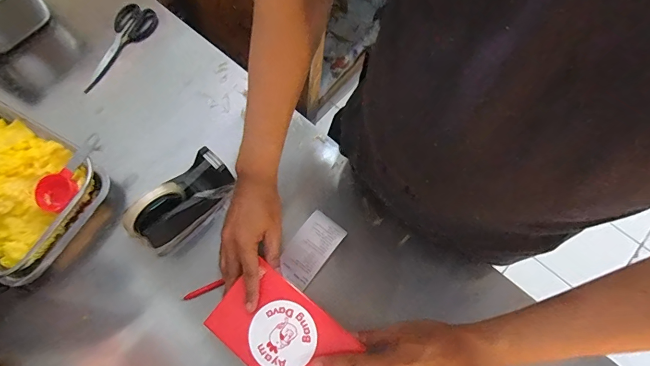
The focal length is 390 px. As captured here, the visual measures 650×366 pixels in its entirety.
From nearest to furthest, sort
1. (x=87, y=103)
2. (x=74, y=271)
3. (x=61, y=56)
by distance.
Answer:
1. (x=74, y=271)
2. (x=87, y=103)
3. (x=61, y=56)

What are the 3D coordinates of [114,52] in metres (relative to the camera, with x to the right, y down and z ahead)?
(-0.391, -0.241, 0.685)

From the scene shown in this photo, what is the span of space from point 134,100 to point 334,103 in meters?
0.99

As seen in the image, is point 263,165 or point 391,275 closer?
point 263,165

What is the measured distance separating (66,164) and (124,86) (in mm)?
202

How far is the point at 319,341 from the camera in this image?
0.45m

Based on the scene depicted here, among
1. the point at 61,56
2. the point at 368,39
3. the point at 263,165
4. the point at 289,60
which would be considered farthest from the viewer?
the point at 368,39

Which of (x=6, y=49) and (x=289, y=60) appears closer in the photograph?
(x=289, y=60)

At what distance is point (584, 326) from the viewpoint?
38.4 cm

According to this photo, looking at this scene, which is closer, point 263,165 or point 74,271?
point 263,165

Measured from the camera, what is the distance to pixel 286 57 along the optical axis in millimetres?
424

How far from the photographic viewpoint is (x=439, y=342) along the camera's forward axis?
0.43 meters

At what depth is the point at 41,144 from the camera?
0.54m

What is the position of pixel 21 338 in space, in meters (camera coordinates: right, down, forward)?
(-0.463, 0.238, 0.532)

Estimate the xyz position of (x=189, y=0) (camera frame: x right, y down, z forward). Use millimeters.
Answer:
(-450, -596, 1251)

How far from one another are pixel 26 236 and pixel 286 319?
40.1 cm

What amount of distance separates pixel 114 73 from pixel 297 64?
42.5 centimetres

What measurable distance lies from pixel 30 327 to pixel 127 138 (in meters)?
0.33

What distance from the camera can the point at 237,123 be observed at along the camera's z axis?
646mm

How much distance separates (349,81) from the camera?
1.53 meters

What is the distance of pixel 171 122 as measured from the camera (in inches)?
25.00

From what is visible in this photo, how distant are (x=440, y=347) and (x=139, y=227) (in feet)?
1.31

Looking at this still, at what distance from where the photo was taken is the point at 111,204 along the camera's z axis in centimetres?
57.5
